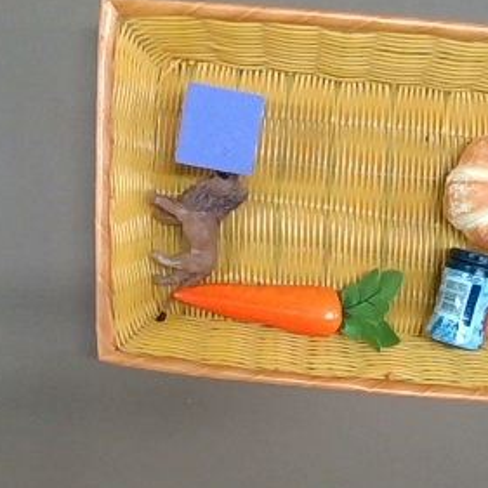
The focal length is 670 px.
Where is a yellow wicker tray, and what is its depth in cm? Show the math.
Location: (375, 99)
Endpoints: (332, 386), (362, 16)
Apparent size = √((362 − 332)² + (386 − 16)²) = 371 px
Actual size ≈ 28.4 cm
Depth = focal length × actual size ÷ apparent size = 670 × 28.4 ÷ 371 = 51.3 cm
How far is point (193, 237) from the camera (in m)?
0.554
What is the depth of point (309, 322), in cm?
56.0
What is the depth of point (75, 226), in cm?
58.5
